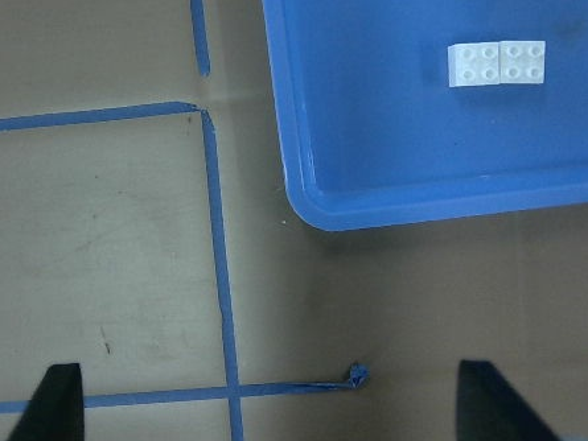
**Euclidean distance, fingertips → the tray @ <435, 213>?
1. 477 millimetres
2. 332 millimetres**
2

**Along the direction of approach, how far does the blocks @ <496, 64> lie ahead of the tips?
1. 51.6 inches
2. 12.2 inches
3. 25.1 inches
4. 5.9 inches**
2

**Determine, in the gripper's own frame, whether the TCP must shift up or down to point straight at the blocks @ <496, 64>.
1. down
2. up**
2

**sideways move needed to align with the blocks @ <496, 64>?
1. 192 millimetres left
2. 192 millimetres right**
2

